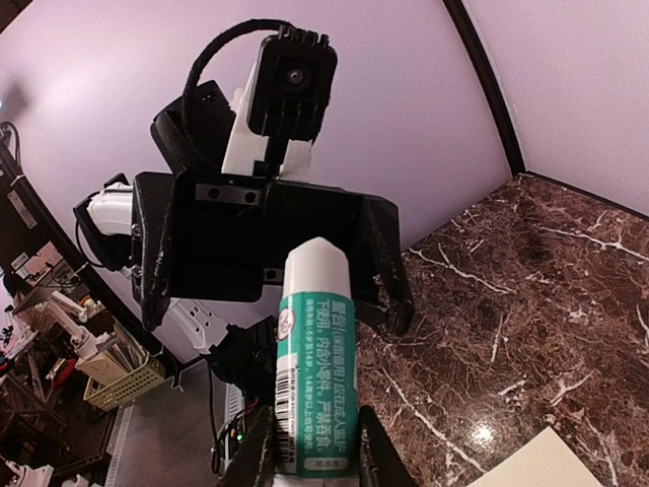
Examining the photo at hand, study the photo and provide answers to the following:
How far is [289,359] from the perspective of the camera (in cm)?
8.8

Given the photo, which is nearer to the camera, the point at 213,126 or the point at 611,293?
the point at 213,126

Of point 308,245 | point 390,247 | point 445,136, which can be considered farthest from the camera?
point 445,136

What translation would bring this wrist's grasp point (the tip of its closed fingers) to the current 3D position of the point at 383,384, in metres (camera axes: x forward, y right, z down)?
(0.398, 0.104, 0.160)

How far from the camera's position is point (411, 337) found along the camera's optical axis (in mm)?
539

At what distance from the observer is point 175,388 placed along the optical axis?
0.75 metres

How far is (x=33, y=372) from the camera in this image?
2.31m

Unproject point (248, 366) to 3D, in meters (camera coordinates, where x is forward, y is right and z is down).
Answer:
(0.567, -0.114, 0.211)

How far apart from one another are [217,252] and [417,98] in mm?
651

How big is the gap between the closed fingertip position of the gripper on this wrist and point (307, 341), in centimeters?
2.7

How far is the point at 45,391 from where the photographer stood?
2.35 m

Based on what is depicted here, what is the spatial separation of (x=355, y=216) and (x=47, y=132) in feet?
2.37

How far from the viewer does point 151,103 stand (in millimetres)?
588

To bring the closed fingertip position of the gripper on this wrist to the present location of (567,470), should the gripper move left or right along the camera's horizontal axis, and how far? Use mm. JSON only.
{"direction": "right", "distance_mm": 267}

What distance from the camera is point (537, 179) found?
0.68 meters

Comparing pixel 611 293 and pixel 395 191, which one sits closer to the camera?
pixel 611 293

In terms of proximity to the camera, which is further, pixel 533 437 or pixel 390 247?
pixel 533 437

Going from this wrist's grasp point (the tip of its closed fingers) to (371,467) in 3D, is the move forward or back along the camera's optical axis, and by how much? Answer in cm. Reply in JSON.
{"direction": "back", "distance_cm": 3.1}

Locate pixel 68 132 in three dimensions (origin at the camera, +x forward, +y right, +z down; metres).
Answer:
(0.567, -0.508, -0.230)

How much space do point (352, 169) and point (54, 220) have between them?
670 millimetres

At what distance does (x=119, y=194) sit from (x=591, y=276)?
0.70 meters

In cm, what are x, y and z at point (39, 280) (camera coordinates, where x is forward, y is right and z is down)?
(76.4, -78.0, 10.3)

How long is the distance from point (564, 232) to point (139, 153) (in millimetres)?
821

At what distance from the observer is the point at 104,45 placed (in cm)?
52.1

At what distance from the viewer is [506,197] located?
0.70 m

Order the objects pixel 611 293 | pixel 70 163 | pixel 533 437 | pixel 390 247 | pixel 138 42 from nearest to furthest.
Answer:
pixel 390 247
pixel 533 437
pixel 611 293
pixel 138 42
pixel 70 163

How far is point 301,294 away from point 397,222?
0.10m
